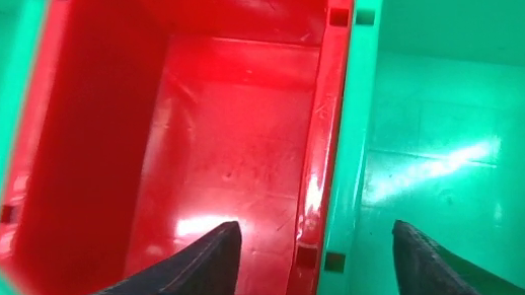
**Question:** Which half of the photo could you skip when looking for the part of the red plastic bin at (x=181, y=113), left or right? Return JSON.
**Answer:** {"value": "right"}

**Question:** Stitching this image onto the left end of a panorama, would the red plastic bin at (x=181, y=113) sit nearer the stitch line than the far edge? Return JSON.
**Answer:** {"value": "no"}

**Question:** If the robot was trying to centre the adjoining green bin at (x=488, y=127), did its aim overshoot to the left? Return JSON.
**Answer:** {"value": "yes"}

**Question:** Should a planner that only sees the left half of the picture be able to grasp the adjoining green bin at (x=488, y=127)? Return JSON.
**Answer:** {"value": "no"}

